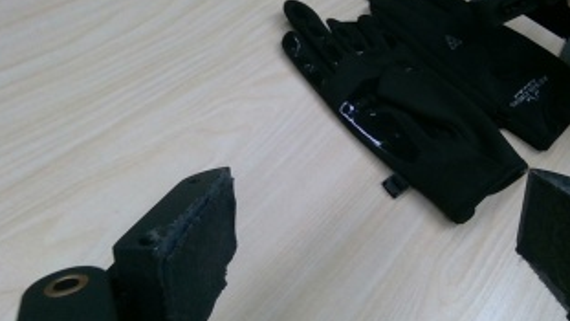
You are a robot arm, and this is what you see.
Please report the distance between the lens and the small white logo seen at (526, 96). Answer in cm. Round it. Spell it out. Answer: thirty-two centimetres
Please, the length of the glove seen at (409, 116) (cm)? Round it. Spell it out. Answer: twenty-one centimetres
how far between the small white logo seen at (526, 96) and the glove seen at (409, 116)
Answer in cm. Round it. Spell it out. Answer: eleven centimetres
